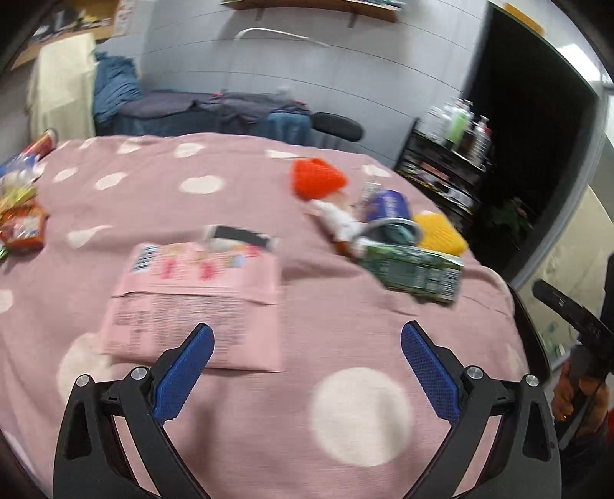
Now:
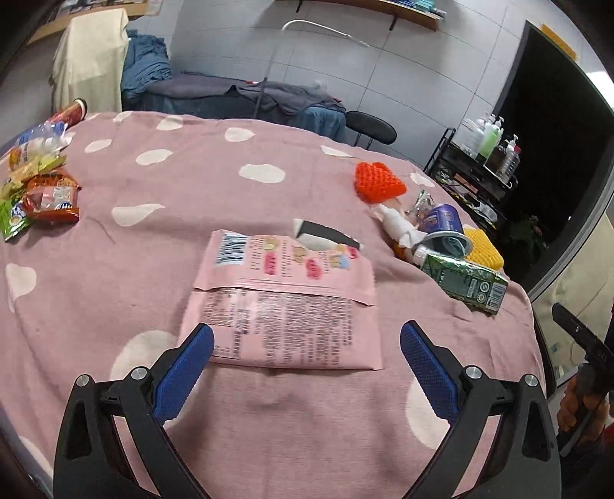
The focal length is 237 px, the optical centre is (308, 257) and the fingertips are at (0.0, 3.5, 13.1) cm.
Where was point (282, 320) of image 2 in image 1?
[172, 319]
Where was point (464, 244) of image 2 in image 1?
[412, 230]
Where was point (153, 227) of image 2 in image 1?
[97, 246]
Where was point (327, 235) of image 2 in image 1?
[237, 237]
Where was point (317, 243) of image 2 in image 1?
[223, 245]
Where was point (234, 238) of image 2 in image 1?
[151, 249]
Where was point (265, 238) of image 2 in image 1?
[174, 245]
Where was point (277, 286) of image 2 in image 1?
[171, 289]
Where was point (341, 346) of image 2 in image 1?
[228, 345]
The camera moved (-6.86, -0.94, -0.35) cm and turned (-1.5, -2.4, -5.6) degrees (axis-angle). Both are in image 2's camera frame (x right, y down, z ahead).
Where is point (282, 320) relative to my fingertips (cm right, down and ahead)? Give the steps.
In image 1: (172, 319)
Lens distortion: too large to triangulate
Depth by eye ≈ 13.6 cm
Right of the camera = (x - centre x) · depth / focal length = (282 - 308) · 13.6 / 237 = -1.5 cm
Down from the camera = (y - centre y) · depth / focal length = (320 - 257) · 13.6 / 237 = 3.6 cm
From the fingertips = (right, down, depth) - fingertips = (-1.5, 3.6, 13.6) - (0.0, 3.5, 13.1) = (-1.5, 0.1, 0.5) cm
Would the fingertips close on that exact spot? yes
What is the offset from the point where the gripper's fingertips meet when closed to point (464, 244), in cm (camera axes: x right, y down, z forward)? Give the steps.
In image 1: (412, 230)
Lens distortion: too large to triangulate
Depth by eye ≈ 27.0 cm
Right of the camera ≈ 21.3 cm
Down from the camera ≈ -1.8 cm
From the fingertips = (right, down, depth) - fingertips = (21.3, -1.8, 27.0) - (0.0, 3.5, 13.1) = (21.3, -5.3, 13.9) cm
Would the fingertips close on that exact spot? no
